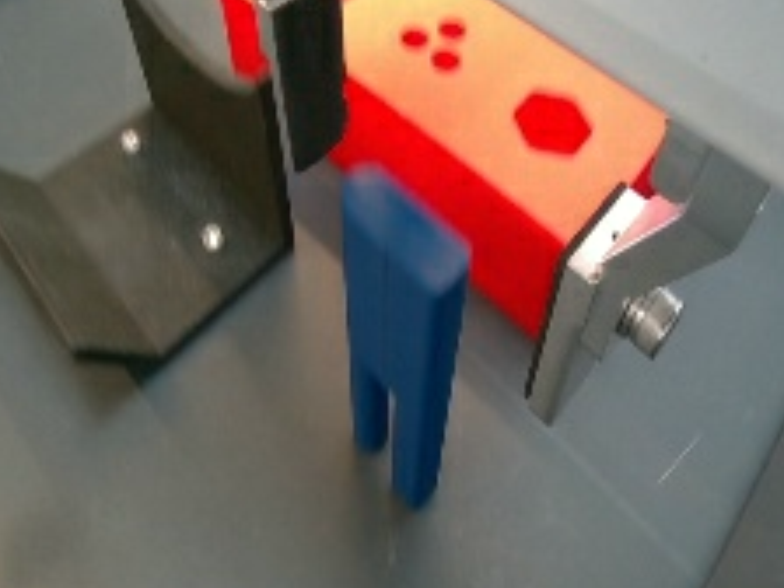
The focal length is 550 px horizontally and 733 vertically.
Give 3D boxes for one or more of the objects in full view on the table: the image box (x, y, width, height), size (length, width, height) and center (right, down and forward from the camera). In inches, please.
- blue plastic block: [343, 168, 126, 340]; [1.5, 0.7, 3.9]; [0.1, 1.0, 7.1] in

